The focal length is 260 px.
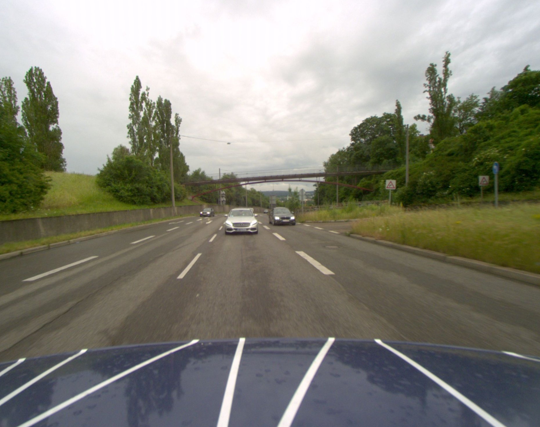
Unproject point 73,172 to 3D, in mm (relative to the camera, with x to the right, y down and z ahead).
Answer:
(-23982, -4950, 29500)

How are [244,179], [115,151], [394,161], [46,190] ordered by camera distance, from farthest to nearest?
[394,161] → [244,179] → [115,151] → [46,190]

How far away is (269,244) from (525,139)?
101 ft

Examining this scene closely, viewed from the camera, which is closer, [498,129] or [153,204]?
[153,204]

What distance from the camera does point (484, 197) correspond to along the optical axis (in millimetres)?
28256

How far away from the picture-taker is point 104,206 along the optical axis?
20428mm

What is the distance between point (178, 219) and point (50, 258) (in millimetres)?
22428

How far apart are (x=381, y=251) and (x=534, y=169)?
940 inches

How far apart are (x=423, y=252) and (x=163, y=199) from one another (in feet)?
111

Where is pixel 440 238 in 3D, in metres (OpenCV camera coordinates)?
(4.76, 0.69, 8.09)

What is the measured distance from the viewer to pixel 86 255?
9205mm

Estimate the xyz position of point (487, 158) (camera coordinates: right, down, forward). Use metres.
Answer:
(21.32, -5.55, 28.61)

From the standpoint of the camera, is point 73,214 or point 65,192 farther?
point 65,192

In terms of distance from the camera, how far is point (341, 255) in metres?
8.86

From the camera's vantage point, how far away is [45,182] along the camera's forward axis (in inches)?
543

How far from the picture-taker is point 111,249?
10.3 metres

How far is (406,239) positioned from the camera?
365 inches

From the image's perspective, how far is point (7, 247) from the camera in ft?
29.6

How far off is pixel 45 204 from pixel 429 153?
55.1m

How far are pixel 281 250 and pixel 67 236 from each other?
11535 mm

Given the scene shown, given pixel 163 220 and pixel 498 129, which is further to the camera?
pixel 498 129

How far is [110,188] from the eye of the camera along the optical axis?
77.2 ft

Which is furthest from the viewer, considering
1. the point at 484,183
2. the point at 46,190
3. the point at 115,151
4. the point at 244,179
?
the point at 244,179
